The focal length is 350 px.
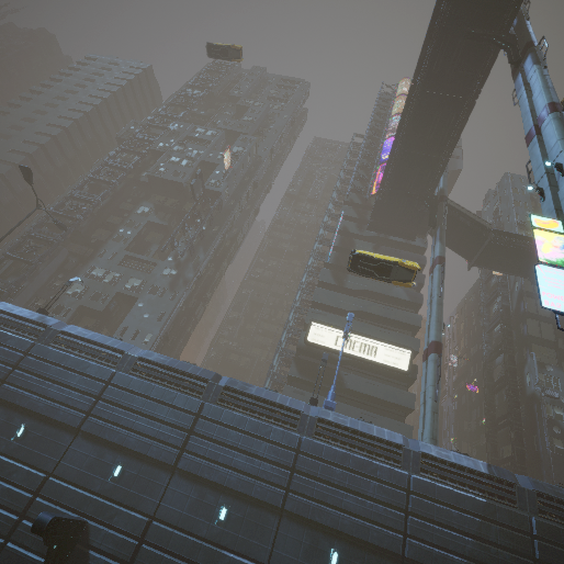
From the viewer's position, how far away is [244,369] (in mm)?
61742

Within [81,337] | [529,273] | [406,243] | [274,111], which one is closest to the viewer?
[81,337]

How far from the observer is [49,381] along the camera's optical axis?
21648 mm

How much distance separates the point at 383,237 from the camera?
4558 cm

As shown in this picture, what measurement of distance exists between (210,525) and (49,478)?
8.66 meters

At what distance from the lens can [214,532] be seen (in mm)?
17575

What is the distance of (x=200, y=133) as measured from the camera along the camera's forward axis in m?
58.5

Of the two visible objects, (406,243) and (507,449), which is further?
(406,243)

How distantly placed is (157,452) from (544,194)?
76.0 ft

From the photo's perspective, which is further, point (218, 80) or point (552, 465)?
point (218, 80)

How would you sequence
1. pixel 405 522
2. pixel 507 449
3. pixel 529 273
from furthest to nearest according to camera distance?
pixel 529 273
pixel 507 449
pixel 405 522

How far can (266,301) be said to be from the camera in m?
71.6

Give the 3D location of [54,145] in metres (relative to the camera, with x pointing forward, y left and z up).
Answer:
(61.96, 40.96, 24.65)

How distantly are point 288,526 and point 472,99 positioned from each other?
117 ft

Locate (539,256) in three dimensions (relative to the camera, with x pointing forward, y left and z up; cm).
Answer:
(1245, -910, 94)

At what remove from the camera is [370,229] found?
44504 mm

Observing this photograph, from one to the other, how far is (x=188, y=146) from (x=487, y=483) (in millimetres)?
55571

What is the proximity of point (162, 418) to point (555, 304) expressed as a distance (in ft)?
63.5

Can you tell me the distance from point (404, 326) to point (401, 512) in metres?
22.8

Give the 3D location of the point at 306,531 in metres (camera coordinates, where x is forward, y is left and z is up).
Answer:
(17.72, -1.19, -12.19)

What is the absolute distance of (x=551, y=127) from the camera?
16833mm

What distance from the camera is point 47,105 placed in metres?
67.9
